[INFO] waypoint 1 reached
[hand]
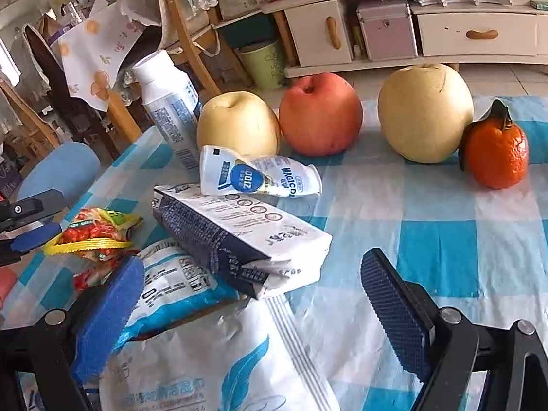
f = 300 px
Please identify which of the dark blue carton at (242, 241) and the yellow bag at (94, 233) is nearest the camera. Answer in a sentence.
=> The dark blue carton sits closer.
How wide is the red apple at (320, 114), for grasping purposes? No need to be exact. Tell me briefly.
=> Maybe 3 inches.
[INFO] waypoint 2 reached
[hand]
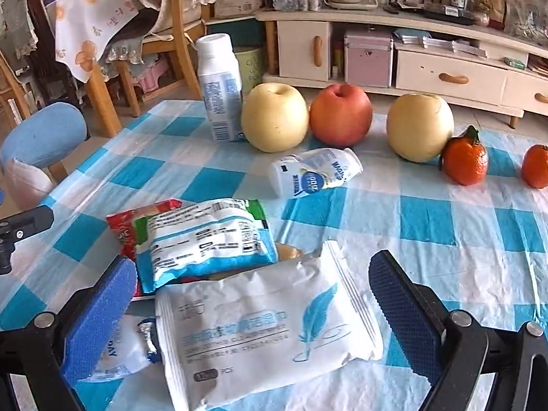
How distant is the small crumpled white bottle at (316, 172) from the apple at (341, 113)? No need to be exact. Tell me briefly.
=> Looks like 3 inches.
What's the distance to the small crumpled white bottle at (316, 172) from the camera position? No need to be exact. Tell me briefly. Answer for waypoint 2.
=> Depth: 11 inches.
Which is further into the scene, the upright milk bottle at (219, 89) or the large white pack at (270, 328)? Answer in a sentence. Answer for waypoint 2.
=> The upright milk bottle sits farther back.
